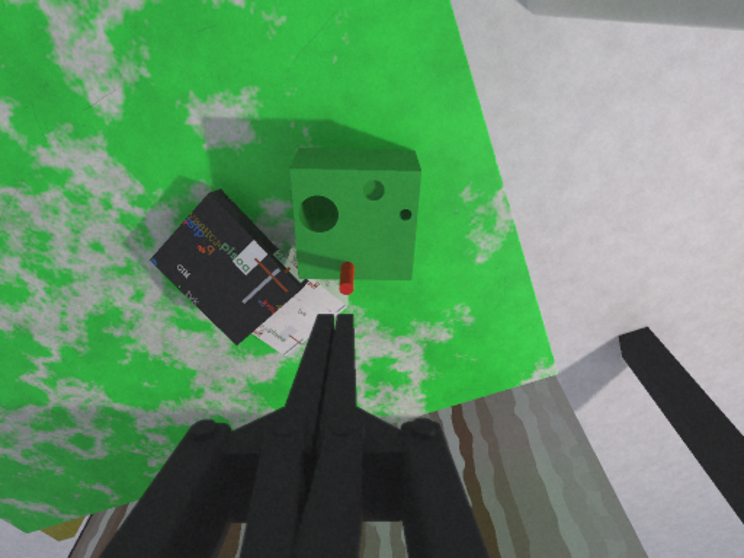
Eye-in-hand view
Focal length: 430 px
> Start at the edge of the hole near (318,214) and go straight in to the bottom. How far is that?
4.0 cm.
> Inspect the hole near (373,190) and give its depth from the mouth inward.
0.7 cm.
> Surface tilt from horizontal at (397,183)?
0 deg.
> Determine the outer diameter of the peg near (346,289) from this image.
1.5 cm.
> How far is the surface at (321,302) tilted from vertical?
90 deg.
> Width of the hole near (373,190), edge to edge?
2.1 cm.
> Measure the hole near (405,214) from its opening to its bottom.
1.5 cm.
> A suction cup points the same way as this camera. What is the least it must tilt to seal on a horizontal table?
33 deg.
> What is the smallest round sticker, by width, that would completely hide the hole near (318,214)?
4.1 cm.
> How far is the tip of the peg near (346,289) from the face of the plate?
4.2 cm.
